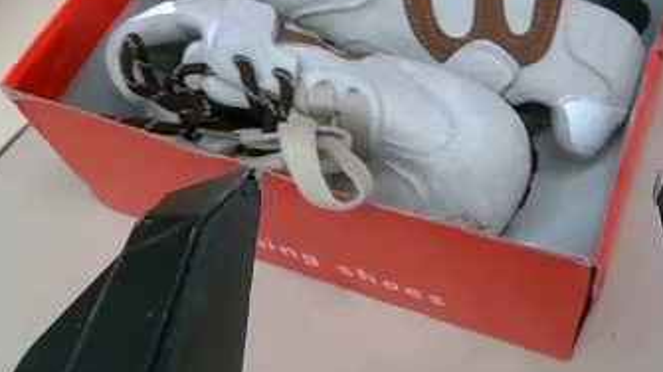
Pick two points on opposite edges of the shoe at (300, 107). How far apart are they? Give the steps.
True size ~ 16.1 cm
Edge pixels: (109, 38), (528, 191)
Size in the image = sqrt((528 - 109)**2 + (191 - 38)**2) = 446 px
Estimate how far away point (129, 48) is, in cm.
28.1
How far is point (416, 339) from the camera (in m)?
0.283
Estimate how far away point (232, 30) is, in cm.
27.1
